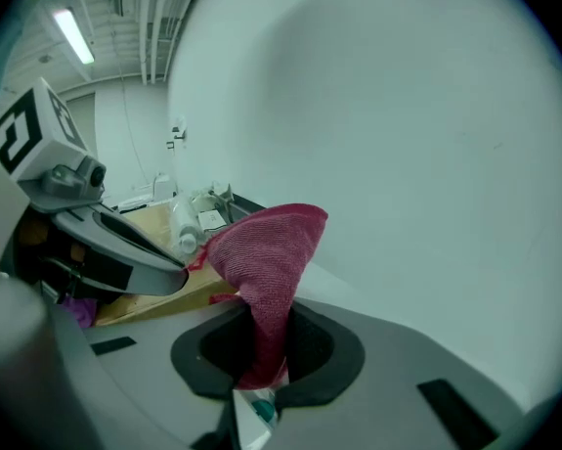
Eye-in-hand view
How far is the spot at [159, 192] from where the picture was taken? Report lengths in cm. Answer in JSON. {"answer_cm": 137.8}
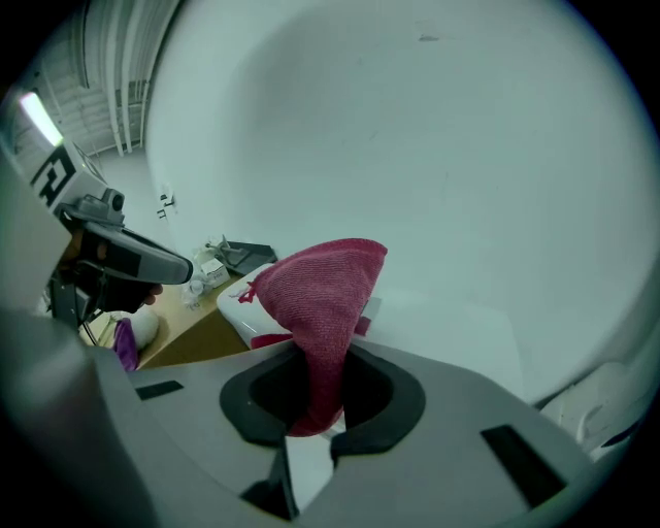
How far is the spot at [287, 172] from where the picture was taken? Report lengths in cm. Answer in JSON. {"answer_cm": 30.0}
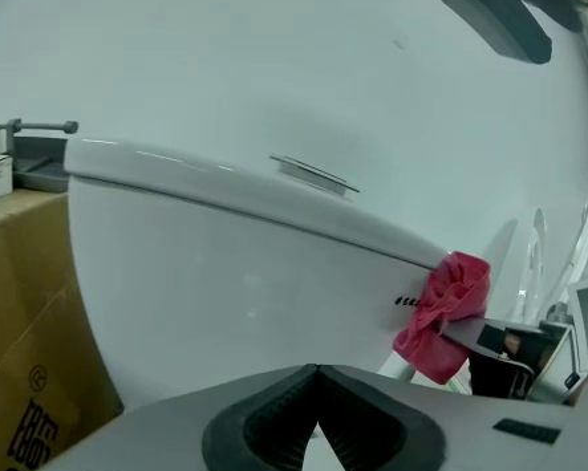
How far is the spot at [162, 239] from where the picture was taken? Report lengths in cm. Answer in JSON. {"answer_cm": 12.1}
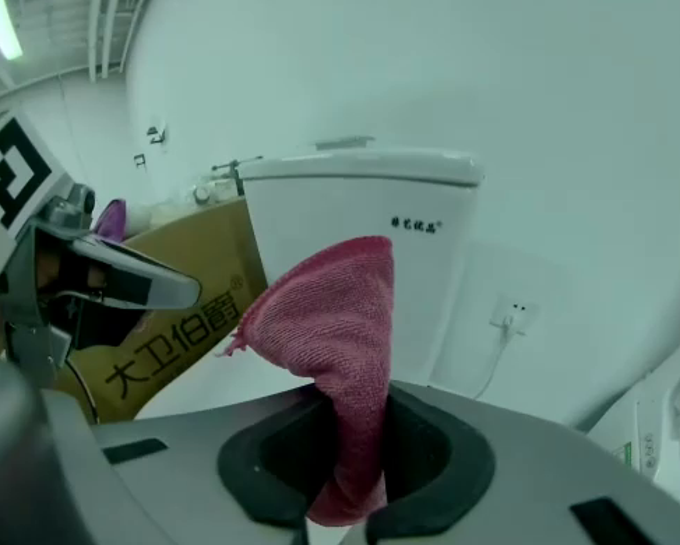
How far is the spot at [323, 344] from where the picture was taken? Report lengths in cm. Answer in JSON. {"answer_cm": 8.8}
